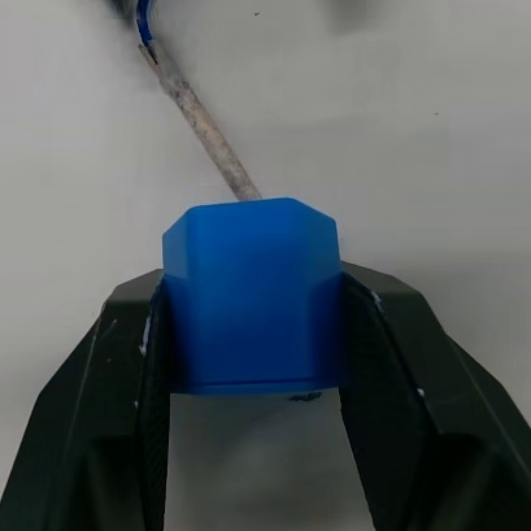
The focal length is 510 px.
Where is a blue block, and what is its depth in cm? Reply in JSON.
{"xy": [253, 268], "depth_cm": 7.8}
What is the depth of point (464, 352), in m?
0.07
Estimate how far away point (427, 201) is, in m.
0.11
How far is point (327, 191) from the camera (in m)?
0.11
